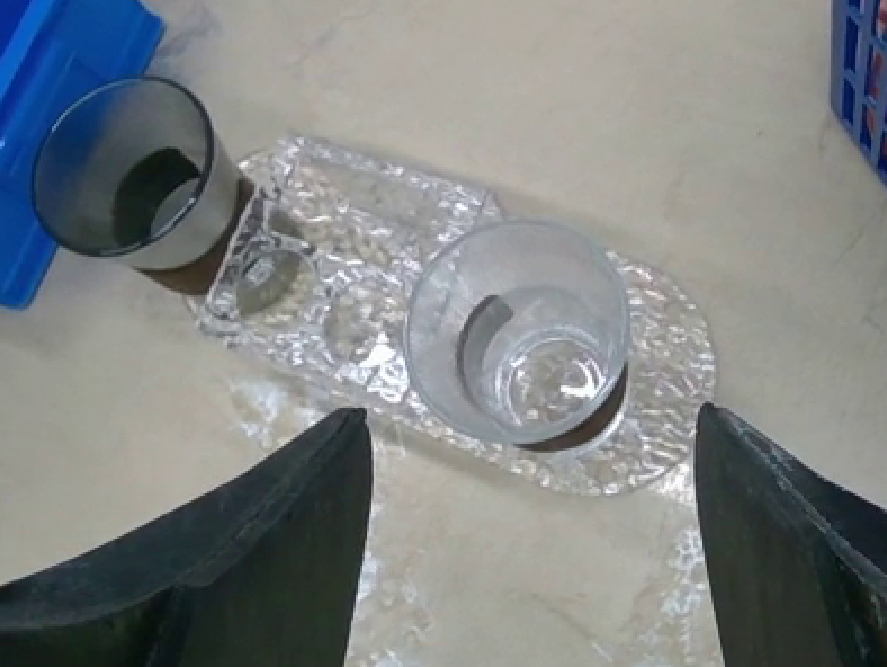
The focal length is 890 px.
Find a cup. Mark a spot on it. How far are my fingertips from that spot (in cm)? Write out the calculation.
Where the fingertips would meet: at (529, 424), depth ~ 14.9 cm
Cup: at (138, 185), depth ~ 41.8 cm
Forward = object depth - fingertip depth = 41.8 - 14.9 = 26.9 cm
Right of the fingertips ~ -18.8 cm
Down from the fingertips ~ -8.0 cm
Total distance = sqrt(forward**2 + right**2 + down**2) = sqrt(26.9**2 + (-18.8)**2 + (-8.0)**2) = 33.8 cm
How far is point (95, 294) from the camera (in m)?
0.480
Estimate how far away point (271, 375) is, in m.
0.449
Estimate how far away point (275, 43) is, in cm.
50.8
